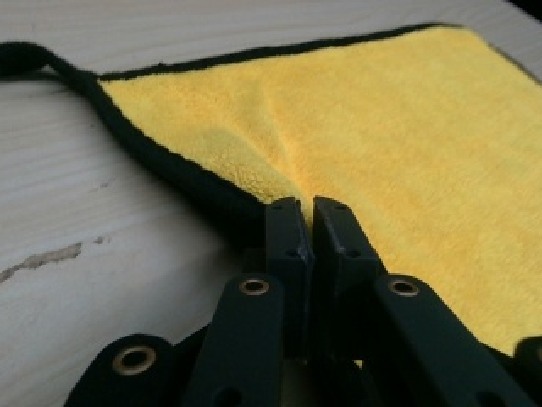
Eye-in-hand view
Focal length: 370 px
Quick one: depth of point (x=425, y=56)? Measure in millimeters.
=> About 299 millimeters
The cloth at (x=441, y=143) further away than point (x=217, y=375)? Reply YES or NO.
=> YES
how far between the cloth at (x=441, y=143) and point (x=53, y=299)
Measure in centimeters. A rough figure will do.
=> About 22 centimeters
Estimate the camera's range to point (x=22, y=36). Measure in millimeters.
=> About 186 millimeters
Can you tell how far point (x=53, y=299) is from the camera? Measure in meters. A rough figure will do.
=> About 0.12 meters
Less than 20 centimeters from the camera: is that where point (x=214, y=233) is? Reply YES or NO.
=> YES
